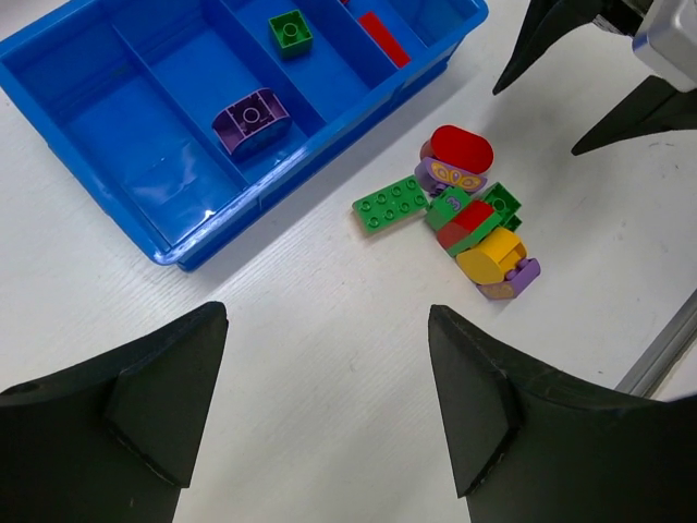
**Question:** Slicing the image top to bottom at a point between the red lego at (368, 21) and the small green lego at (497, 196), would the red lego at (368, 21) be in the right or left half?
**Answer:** Left.

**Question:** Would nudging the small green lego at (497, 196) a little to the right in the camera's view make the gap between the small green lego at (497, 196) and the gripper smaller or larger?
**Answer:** Larger.

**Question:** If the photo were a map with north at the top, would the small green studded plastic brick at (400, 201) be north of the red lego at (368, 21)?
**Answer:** No.

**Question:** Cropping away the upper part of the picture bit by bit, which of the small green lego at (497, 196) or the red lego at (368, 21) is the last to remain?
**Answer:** The small green lego.

